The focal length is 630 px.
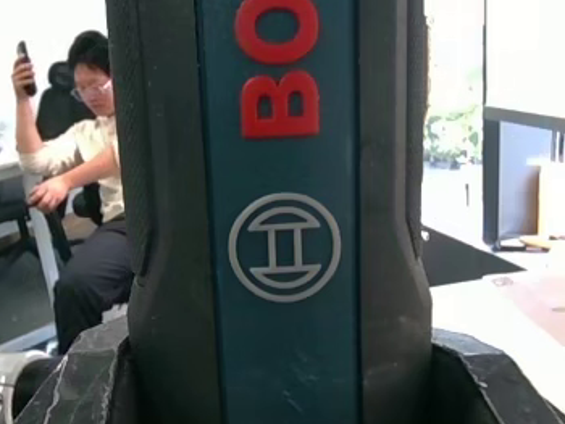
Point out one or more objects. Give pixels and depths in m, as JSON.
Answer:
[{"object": "handle", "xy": [278, 207], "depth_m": 0.066}]

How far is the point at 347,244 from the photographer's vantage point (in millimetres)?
68

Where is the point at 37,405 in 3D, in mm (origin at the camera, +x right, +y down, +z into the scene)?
(-26, 21, 66)

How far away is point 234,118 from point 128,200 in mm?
16

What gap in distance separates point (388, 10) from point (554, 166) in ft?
5.201

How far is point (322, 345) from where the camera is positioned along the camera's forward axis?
69 millimetres

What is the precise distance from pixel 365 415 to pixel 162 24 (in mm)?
48

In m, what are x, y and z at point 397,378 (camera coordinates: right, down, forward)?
(0.013, 0.019, 0.074)

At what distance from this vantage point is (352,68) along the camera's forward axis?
65 mm

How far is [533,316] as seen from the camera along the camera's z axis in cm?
61.1

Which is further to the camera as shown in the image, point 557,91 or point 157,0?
point 557,91

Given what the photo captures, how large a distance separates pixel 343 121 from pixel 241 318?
0.076 feet

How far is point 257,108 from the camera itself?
2.56 inches

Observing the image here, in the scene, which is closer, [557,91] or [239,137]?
[239,137]

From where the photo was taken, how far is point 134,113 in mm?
67

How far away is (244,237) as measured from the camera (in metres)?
0.066

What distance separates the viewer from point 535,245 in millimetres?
1506
